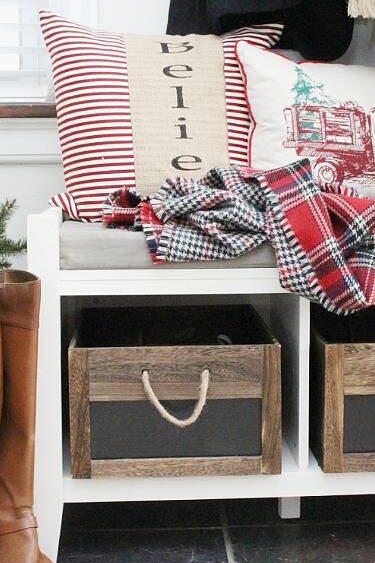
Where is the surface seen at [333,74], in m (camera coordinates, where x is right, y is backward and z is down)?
(0.29, -1.56, -0.41)

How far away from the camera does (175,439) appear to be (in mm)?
1259

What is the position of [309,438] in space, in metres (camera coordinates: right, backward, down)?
(0.21, -1.39, 0.27)

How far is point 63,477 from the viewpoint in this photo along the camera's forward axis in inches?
50.1

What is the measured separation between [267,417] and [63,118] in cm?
69

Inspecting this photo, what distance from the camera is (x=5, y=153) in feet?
6.05

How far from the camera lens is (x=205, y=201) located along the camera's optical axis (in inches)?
49.1

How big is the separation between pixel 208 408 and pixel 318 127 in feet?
1.92

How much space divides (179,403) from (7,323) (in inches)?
11.5

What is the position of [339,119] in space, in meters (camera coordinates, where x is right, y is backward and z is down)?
(0.29, -1.51, -0.31)

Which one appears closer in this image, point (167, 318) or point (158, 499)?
point (158, 499)

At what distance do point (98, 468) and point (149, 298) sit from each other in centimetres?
58

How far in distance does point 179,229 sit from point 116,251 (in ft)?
0.33

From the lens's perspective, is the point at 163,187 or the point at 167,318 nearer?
the point at 163,187

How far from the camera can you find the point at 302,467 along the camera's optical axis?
4.25ft

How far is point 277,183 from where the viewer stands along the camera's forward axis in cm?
125

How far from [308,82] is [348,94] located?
0.08m

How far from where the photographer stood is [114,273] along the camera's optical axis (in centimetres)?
123

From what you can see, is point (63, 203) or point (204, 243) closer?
point (204, 243)

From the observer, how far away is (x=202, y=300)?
1780 mm

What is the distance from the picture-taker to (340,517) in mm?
1431
